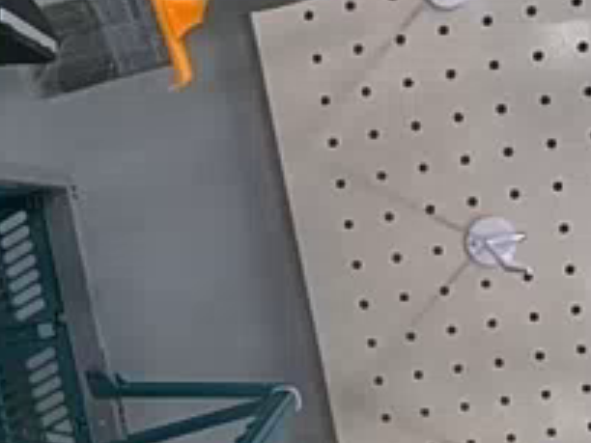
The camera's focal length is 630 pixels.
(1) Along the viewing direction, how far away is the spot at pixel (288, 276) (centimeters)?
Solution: 48.5 cm
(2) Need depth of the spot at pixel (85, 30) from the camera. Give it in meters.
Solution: 0.374 m
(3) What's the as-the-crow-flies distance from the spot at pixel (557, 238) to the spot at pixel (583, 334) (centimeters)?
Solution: 7.0 cm
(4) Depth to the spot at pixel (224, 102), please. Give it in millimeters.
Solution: 482 mm
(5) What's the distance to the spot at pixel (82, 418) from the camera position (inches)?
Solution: 14.9 in
